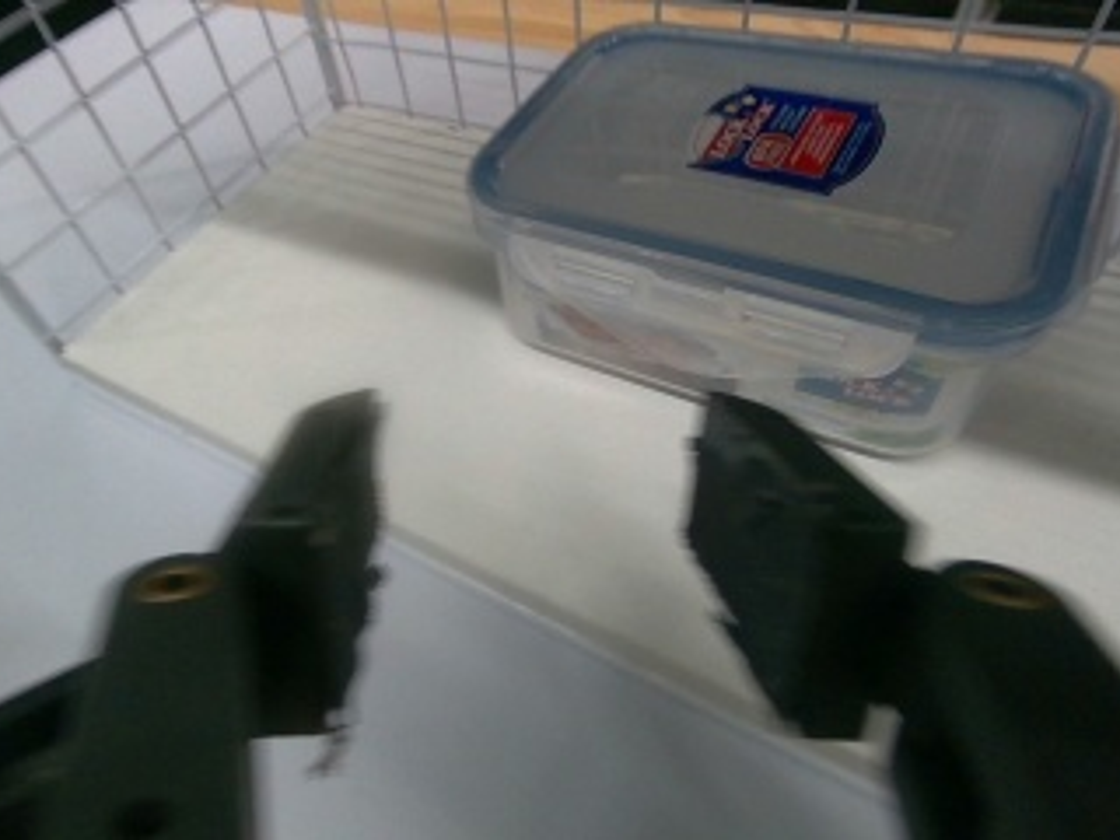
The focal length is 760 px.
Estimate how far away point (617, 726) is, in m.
0.16
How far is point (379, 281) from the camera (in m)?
0.24
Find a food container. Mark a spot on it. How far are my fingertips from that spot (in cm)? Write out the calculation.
Where the fingertips would meet: pixel (520, 463), depth ~ 11.2 cm
Food container: pixel (796, 218), depth ~ 15.3 cm
Forward = object depth - fingertip depth = 15.3 - 11.2 = 4.1 cm
Right of the fingertips ~ 5.9 cm
Down from the fingertips ~ -4.7 cm
Straight-line distance = sqrt(forward**2 + right**2 + down**2) = sqrt(4.1**2 + 5.9**2 + (-4.7)**2) = 8.6 cm
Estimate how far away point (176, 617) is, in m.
0.06
